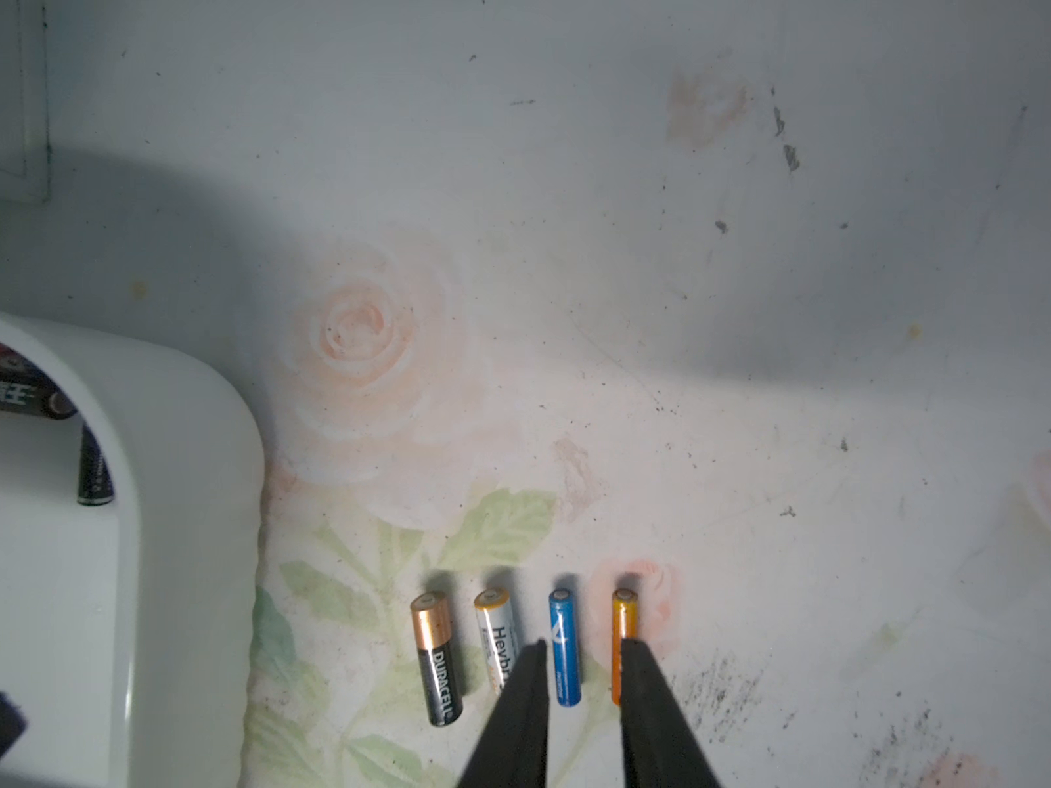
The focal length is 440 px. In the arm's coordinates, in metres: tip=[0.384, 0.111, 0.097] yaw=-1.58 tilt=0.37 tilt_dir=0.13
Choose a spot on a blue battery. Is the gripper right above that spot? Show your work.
Blue battery: at (560, 600)
Where the gripper would land: (582, 516)
Error right in the image ≈ -0.008 m
Error up in the image ≈ -0.030 m
Image right, in the arm's axes = (cos(yaw), sin(yaw)) = (cos(-1.58), sin(-1.58)) = (-0.009, -1.000)
Image up, in the arm's axes = (-sin(yaw), cos(yaw)) = (1.000, -0.009)
Move = error right × image right + error up × image up = -0.008 × (-0.009, -1.000) + (-0.030) × (1.000, -0.009) = (-0.030, 0.008) m
Target = tip + move = (0.384, 0.111) + (-0.030, 0.008) = (0.354, 0.119) m
Length of the move = √((-0.030)² + 0.008²) = 0.031 m
Lined up (within 0.02 m)? 0.031 ≥ 0.02, so no
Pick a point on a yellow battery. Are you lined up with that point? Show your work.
Yellow battery: at (626, 597)
Where the gripper would land: (582, 516)
Error right in the image ≈ 0.018 m
Error up in the image ≈ -0.030 m
Image right, in the arm's axes = (cos(yaw), sin(yaw)) = (cos(-1.58), sin(-1.58)) = (-0.009, -1.000)
Image up, in the arm's axes = (-sin(yaw), cos(yaw)) = (1.000, -0.009)
Move = error right × image right + error up × image up = 0.018 × (-0.009, -1.000) + (-0.030) × (1.000, -0.009) = (-0.030, -0.018) m
Target = tip + move = (0.384, 0.111) + (-0.030, -0.018) = (0.354, 0.093) m
Length of the move = √((-0.030)² + (-0.018)²) = 0.035 m
Lined up (within 0.02 m)? 0.035 ≥ 0.02, so no
